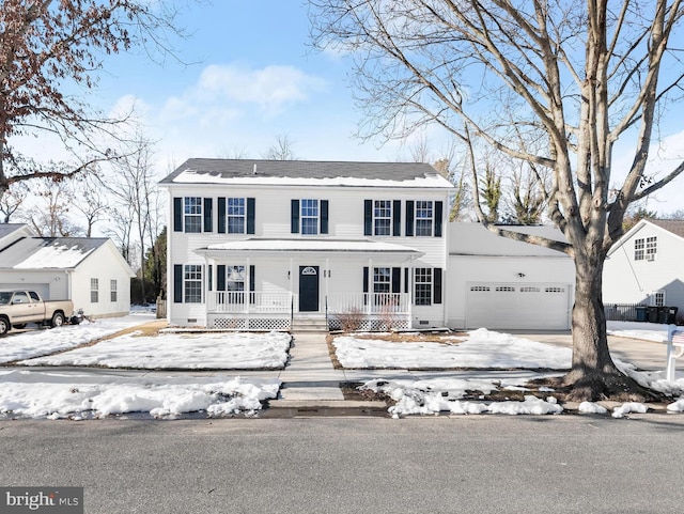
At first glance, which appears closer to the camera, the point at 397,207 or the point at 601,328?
the point at 601,328

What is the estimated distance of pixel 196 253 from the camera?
58.3ft

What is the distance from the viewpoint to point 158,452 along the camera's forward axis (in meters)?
5.04

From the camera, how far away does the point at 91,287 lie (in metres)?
23.5

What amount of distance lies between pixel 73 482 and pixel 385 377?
231 inches

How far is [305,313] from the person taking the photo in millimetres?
18047

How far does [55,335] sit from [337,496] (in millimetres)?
15367

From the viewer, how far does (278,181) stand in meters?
19.3

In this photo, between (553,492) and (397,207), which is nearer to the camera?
(553,492)

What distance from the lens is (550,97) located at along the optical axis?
8430mm

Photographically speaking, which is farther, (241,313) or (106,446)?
(241,313)

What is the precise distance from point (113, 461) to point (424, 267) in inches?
630

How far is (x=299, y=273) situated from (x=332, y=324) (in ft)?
8.61

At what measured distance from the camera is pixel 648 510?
3812 millimetres

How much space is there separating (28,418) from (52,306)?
49.0 ft

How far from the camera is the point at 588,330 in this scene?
8102mm

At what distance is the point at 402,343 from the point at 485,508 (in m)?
10.4

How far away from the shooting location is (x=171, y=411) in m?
6.62

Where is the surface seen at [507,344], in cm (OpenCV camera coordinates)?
(520, 276, 1426)

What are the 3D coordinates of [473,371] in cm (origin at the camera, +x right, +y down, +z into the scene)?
(287, 249, 985)

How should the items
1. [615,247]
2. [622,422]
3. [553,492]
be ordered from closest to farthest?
1. [553,492]
2. [622,422]
3. [615,247]

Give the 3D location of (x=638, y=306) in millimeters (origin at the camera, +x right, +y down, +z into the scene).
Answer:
(17200, 2851, 26250)

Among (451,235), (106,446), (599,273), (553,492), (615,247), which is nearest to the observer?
(553,492)
